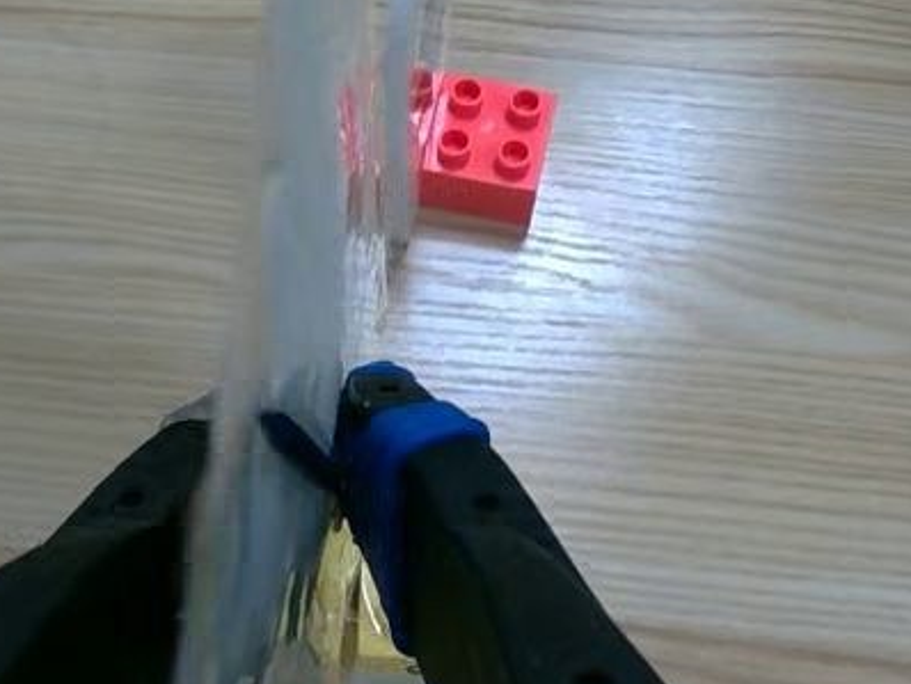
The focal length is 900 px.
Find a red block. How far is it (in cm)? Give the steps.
Pixel: (486, 145)
Edges: (470, 215), (498, 83)
Span in the image = sqrt((498 - 470)^2 + (215 - 83)^2) = 135 px
Real span: about 3.7 cm
Depth = focal length * real span / span in the image = 900 * 3.7 / 135 = 24.7 cm
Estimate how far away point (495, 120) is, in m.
0.247
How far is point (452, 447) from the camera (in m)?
0.105
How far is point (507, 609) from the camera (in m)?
0.075
